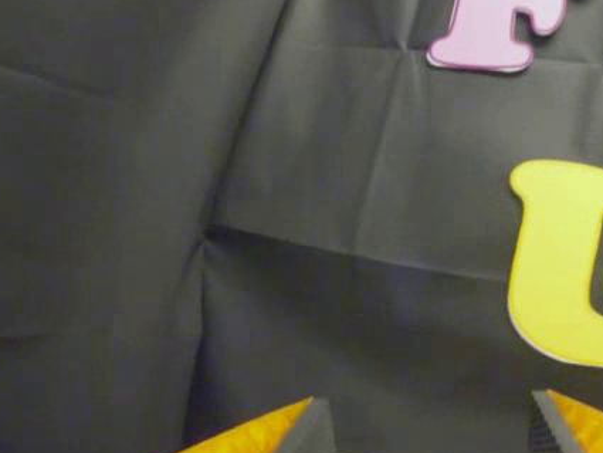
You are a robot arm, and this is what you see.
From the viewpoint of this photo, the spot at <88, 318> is 71 cm away.
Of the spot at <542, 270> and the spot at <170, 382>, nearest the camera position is the spot at <542, 270>.
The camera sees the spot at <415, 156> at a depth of 75 cm.
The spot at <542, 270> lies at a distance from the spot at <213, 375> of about 67 cm.
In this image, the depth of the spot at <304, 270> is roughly 81 cm.
